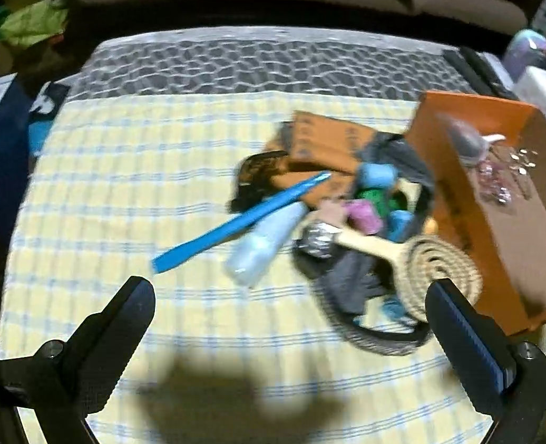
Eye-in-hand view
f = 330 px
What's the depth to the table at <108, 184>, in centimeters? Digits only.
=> 34.1
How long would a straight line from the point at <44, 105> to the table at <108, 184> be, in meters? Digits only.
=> 0.609
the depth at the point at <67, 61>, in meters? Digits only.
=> 0.962
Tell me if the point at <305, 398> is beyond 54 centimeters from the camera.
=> no
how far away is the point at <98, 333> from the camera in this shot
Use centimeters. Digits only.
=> 7.9
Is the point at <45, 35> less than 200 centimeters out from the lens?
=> yes
